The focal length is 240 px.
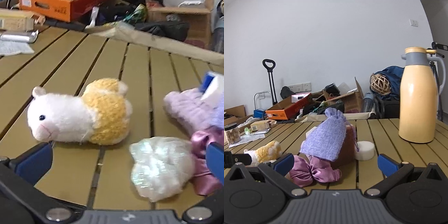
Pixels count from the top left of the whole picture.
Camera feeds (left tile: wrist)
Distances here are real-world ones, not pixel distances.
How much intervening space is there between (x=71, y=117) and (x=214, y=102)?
188 mm

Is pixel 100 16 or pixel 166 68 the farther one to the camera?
pixel 100 16

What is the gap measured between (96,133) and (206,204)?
0.205 meters

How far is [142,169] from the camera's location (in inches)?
8.62

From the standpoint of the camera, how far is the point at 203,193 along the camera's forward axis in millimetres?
241

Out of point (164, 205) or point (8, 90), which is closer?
point (164, 205)

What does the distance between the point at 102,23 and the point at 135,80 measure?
1.307ft

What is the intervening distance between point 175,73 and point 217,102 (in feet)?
0.797

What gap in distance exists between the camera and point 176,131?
1.115ft

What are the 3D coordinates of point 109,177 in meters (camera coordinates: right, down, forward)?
(-0.003, 0.069, 0.248)

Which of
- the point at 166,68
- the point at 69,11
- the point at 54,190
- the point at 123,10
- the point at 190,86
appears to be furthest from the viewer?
the point at 123,10

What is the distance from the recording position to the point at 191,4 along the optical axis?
91.1 cm

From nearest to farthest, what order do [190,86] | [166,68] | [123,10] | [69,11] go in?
[190,86], [166,68], [69,11], [123,10]

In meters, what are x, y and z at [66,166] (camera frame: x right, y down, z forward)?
(-0.049, 0.058, 0.251)

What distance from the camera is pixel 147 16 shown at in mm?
841

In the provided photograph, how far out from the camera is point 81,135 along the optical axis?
0.863 feet

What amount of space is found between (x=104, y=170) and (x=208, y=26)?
2.364ft

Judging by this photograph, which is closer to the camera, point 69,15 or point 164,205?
point 164,205

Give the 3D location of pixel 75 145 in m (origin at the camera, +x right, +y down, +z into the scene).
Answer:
(-0.043, 0.039, 0.281)

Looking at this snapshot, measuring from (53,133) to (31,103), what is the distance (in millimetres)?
47

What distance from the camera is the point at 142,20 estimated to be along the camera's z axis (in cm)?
83.5

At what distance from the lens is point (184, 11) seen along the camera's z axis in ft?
2.292

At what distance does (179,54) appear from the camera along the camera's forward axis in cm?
69.2
